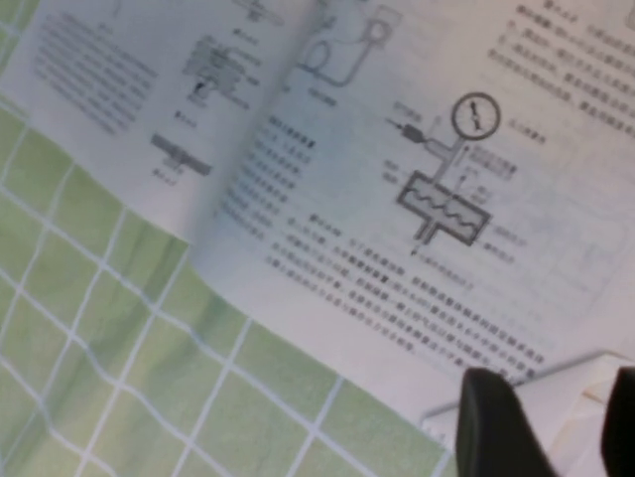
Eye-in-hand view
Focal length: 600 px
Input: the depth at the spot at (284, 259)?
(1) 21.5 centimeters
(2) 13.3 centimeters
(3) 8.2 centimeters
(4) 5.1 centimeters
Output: 1
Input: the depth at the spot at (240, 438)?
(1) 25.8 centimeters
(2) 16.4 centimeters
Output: 1
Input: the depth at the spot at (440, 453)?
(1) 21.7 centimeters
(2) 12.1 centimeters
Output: 1
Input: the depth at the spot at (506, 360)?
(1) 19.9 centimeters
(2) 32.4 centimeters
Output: 1
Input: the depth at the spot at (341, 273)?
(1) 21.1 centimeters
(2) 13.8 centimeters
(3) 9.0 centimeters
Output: 1
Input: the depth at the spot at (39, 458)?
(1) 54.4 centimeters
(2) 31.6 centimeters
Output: 2
